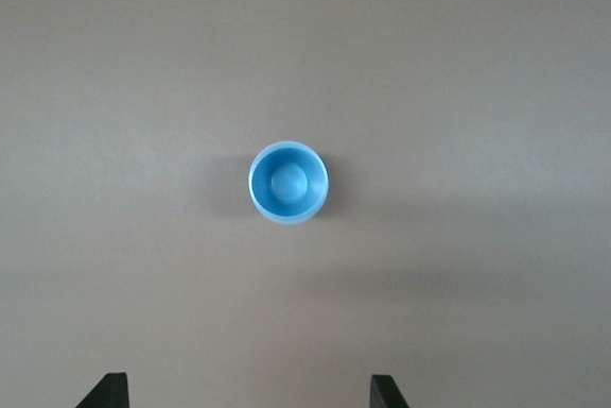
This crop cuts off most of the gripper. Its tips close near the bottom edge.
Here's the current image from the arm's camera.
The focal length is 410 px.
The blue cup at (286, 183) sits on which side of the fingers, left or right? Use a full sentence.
Relative to my fingers, the blue cup at (286, 183) is on my right.

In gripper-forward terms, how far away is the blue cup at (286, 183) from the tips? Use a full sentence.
The fingertips would draw even with the blue cup at (286, 183) after a forward move of 0.354 m.

